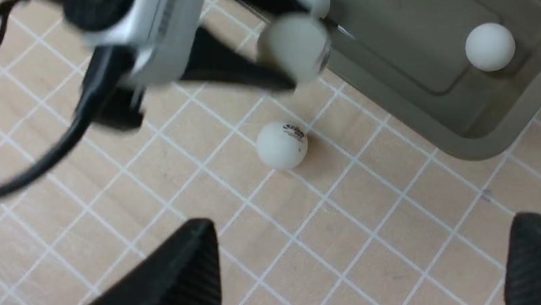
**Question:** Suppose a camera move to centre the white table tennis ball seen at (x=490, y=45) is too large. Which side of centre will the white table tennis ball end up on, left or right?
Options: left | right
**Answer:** left

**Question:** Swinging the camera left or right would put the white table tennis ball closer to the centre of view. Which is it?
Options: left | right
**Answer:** right

